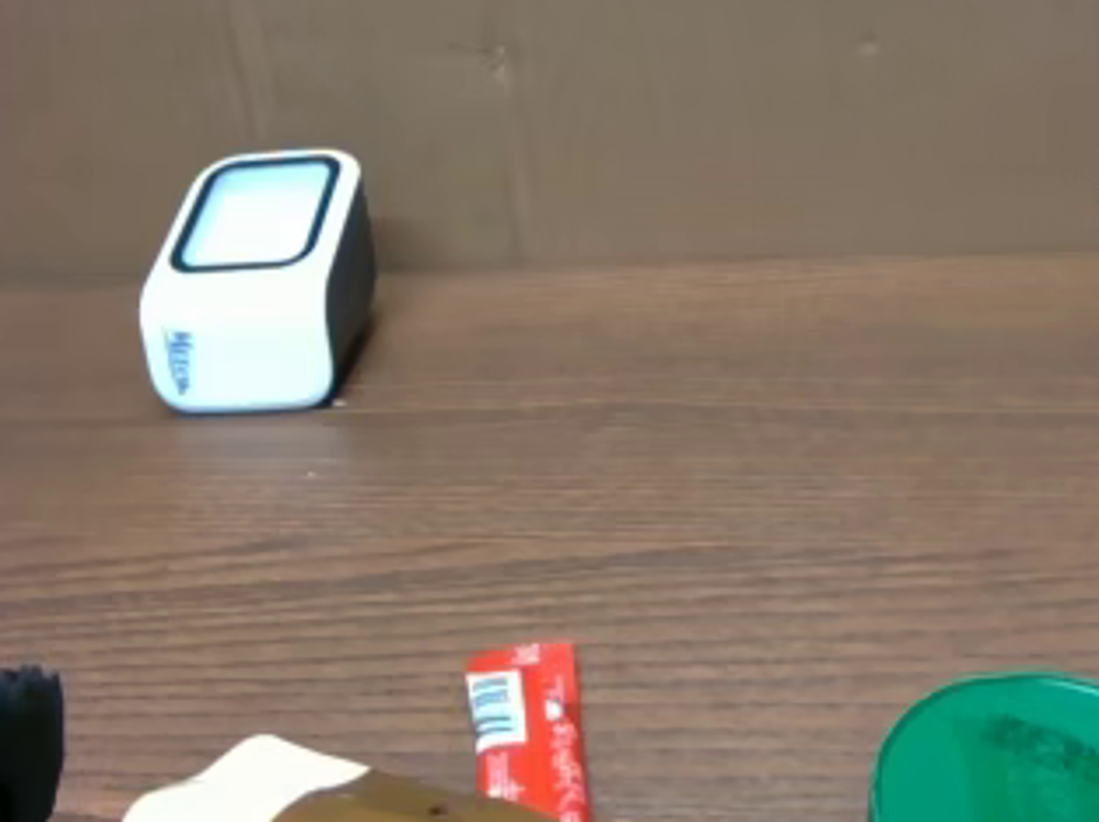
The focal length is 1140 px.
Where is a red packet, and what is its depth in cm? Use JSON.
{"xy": [526, 704], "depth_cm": 33.7}
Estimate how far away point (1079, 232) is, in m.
0.594
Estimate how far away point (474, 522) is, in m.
0.433
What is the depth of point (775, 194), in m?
0.614
